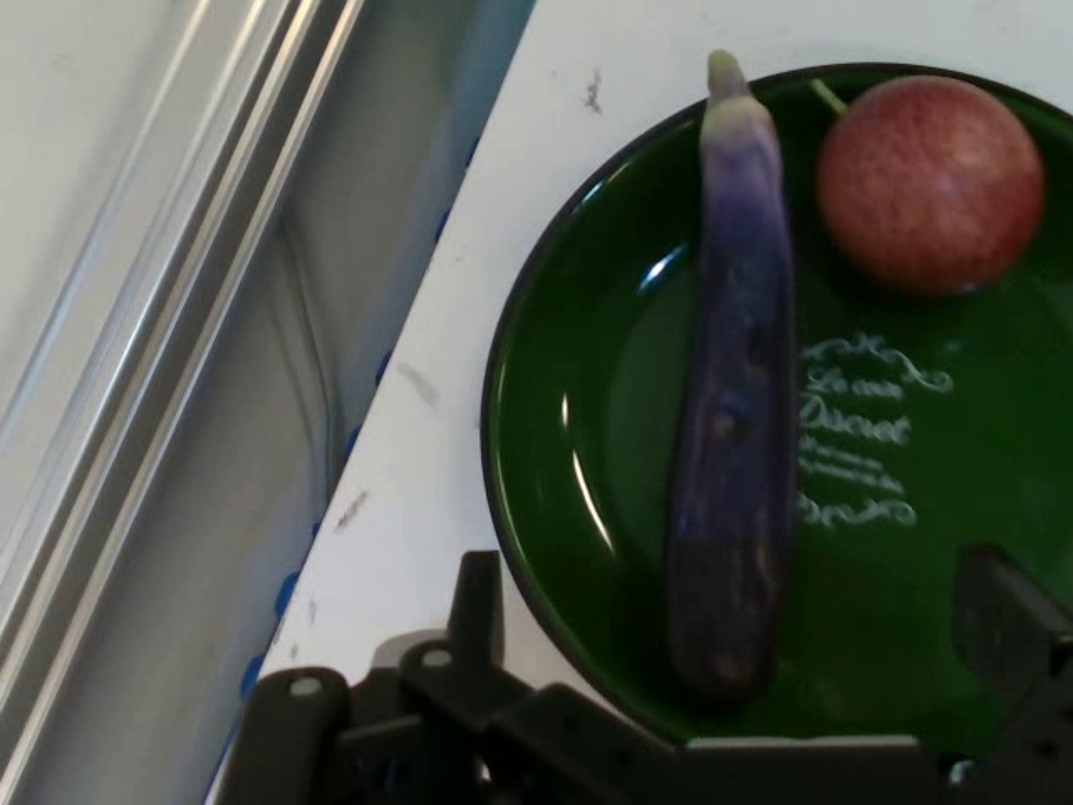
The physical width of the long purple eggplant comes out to 31 millimeters.
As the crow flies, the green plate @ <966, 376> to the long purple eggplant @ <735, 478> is 91 millimeters.
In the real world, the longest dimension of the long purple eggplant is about 182 millimeters.
